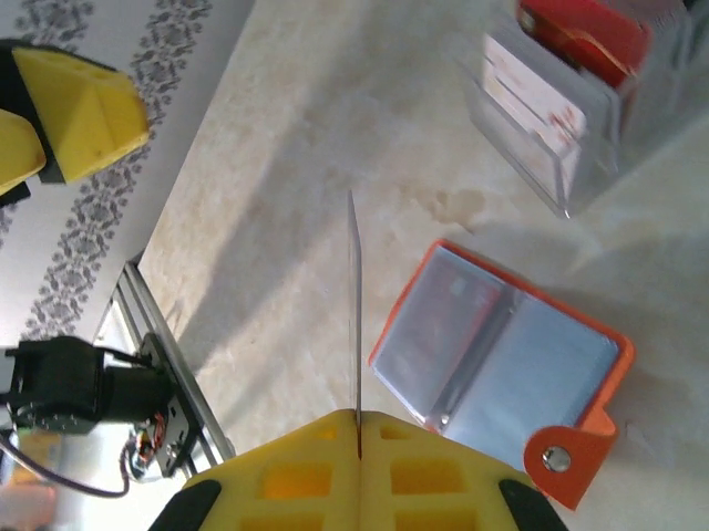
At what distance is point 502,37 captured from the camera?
228 mm

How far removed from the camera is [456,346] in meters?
0.249

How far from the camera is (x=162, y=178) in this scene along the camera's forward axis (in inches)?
28.39

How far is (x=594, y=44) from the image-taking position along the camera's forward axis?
0.629 feet

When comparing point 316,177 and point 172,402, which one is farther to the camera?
point 172,402

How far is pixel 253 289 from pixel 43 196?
43.0cm

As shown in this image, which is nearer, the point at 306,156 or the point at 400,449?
the point at 400,449

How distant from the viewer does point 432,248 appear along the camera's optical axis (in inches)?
11.43

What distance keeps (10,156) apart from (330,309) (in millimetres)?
242

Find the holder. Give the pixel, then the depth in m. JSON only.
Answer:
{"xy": [558, 105], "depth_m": 0.201}

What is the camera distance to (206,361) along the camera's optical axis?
18.38 inches

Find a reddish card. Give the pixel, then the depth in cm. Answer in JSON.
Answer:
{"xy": [449, 312], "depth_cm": 25.9}

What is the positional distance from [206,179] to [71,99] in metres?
0.421

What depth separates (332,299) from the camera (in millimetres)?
351

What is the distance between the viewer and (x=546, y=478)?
16.2 cm

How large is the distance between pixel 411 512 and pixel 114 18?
0.753 m

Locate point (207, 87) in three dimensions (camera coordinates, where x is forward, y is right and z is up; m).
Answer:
(0.702, -0.238, 0.296)

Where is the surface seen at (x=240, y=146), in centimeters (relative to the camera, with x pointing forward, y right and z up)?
(54.2, -14.2, 15.4)

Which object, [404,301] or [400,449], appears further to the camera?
[404,301]
